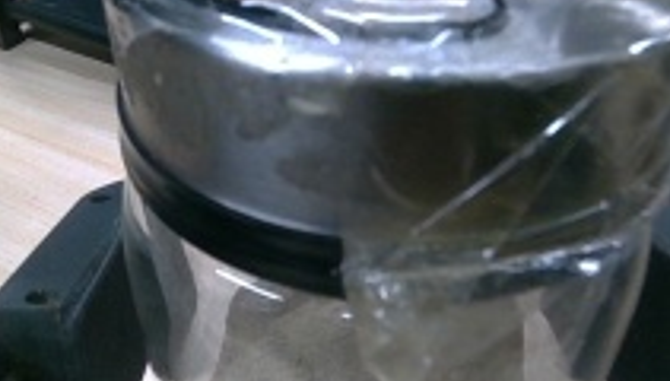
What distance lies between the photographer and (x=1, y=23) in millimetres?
276

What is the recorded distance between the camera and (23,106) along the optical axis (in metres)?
0.255

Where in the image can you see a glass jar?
(398,198)

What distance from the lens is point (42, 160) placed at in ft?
0.768

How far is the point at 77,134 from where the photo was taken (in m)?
0.244
